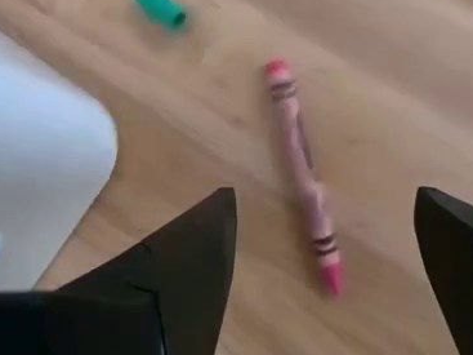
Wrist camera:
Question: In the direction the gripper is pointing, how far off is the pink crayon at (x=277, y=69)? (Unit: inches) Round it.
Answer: about 3 in

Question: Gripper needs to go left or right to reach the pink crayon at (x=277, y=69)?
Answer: left

